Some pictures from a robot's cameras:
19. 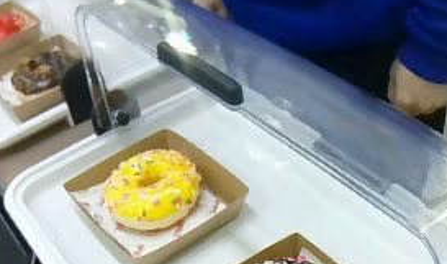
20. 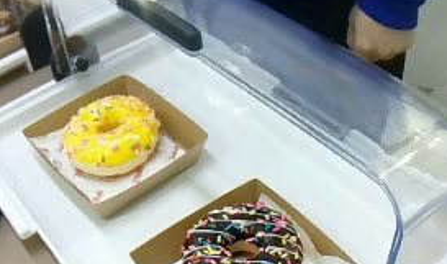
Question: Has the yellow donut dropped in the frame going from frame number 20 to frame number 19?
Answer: yes

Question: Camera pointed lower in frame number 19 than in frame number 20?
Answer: no

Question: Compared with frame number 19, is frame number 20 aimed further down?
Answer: yes

